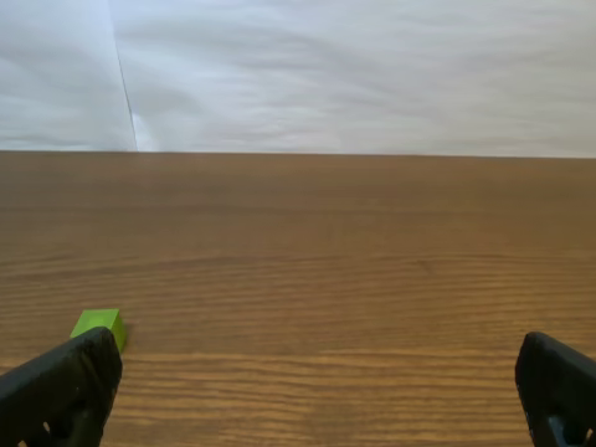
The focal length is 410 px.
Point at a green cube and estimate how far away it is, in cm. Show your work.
Position in the image: (96, 317)
Opposite edges: (79, 319), (125, 332)
Size in pixels = sqrt((125 - 79)^2 + (332 - 319)^2) = 48 px
Actual size: about 3.4 cm
Distance from the camera = focal length * actual size / size in pixels = 410 * 3.4 / 48 = 29.0 cm
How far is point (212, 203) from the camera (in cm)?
50.7
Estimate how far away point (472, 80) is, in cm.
59.8
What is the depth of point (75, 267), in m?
0.393
